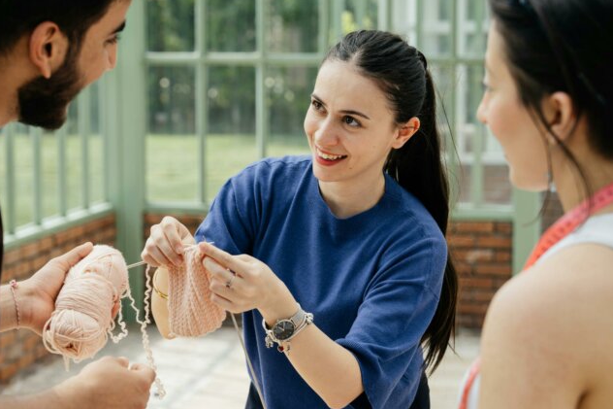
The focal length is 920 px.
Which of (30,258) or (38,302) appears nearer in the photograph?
(38,302)

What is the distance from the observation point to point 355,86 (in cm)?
203

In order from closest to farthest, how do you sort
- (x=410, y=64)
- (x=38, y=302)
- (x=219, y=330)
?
(x=38, y=302) < (x=410, y=64) < (x=219, y=330)

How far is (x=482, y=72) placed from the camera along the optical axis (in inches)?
225

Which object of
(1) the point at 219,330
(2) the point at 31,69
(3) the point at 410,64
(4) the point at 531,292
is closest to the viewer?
(4) the point at 531,292

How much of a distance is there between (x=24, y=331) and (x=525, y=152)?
3.94 m

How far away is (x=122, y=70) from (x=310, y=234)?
397 centimetres

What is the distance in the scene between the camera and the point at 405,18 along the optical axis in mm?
7787

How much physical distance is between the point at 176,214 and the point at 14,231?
1.35m

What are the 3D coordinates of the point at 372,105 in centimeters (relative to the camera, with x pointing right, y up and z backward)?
(15, 22, -204)

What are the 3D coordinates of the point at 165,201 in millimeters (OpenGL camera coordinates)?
(-904, 19, -5863)

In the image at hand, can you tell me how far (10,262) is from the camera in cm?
445

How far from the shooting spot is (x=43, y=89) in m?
1.38

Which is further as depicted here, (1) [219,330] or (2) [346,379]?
(1) [219,330]

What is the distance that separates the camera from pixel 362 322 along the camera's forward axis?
1820 mm

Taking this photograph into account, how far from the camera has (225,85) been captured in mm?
6115

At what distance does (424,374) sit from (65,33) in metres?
1.25

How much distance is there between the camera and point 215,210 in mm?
2076

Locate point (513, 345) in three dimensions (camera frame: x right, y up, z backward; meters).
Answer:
(0.24, -0.16, -1.06)

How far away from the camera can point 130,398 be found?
1434mm

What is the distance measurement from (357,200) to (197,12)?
383 cm

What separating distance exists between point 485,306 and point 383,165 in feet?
11.8

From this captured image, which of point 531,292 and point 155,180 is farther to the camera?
point 155,180
